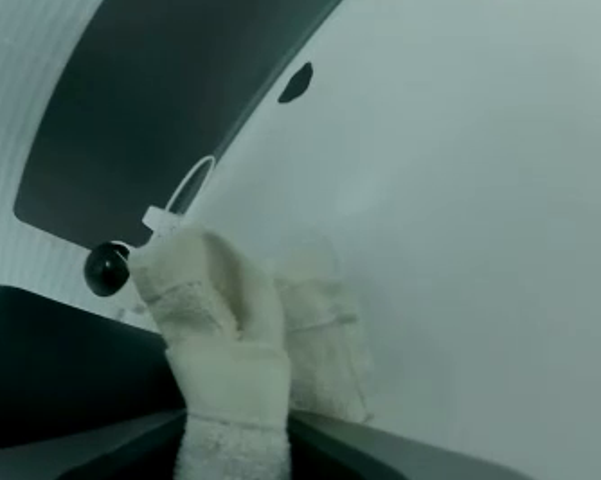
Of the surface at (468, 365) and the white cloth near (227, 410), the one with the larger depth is the surface at (468, 365).
